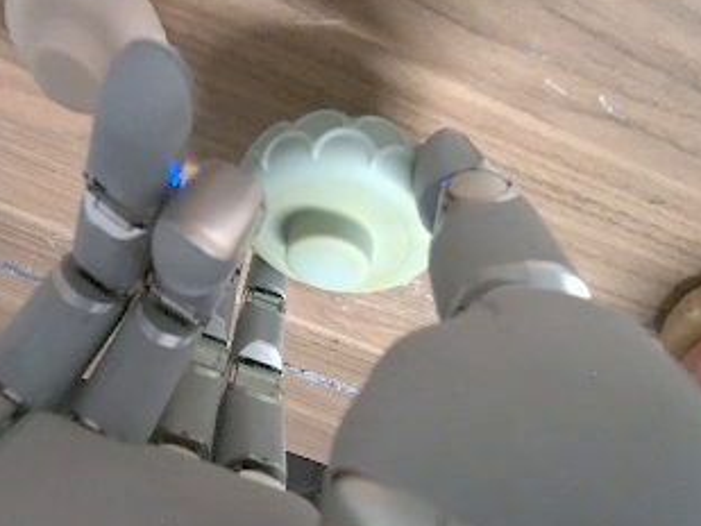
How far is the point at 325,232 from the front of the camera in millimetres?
136

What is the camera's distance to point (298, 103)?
17.7cm

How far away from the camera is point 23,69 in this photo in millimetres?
177

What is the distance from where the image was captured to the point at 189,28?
0.519ft

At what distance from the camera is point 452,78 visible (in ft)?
0.541

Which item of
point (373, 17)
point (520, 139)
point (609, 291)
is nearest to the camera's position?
point (373, 17)

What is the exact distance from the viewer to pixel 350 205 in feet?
0.444

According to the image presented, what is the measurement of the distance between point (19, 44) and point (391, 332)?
22.2 centimetres

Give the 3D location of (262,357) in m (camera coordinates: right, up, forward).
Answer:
(-0.025, -0.025, 0.141)

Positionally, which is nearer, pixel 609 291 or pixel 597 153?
pixel 597 153

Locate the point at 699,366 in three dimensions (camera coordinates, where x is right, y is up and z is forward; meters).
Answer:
(0.119, -0.036, 0.213)

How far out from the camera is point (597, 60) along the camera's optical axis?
157 millimetres

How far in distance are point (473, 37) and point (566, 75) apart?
2.7 cm

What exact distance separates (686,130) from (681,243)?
0.051m

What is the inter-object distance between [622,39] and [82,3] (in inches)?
5.53

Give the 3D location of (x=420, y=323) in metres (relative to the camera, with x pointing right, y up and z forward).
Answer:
(0.034, -0.031, 0.285)

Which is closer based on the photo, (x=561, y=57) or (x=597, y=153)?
(x=561, y=57)

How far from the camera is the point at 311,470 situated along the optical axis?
1.986ft

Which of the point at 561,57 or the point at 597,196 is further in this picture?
the point at 597,196

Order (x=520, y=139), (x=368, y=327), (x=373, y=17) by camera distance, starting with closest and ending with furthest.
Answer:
1. (x=373, y=17)
2. (x=520, y=139)
3. (x=368, y=327)

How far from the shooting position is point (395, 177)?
13.0cm

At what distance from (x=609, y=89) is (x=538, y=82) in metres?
0.017

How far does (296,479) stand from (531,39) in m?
0.540
